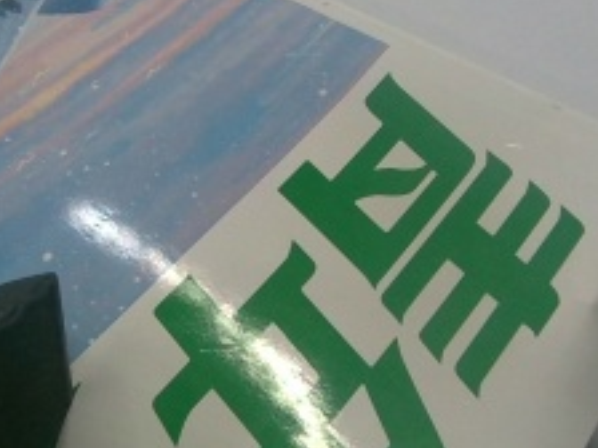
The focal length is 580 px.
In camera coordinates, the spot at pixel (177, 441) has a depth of 8.1 cm.
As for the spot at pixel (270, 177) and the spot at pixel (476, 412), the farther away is the spot at pixel (270, 177).
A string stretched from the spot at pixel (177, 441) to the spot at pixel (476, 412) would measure 4.3 cm.
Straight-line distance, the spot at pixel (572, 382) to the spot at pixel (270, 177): 5.9 cm.
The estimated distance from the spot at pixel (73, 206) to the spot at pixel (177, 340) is 3.3 cm.
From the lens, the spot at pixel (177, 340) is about 8.8 cm away.
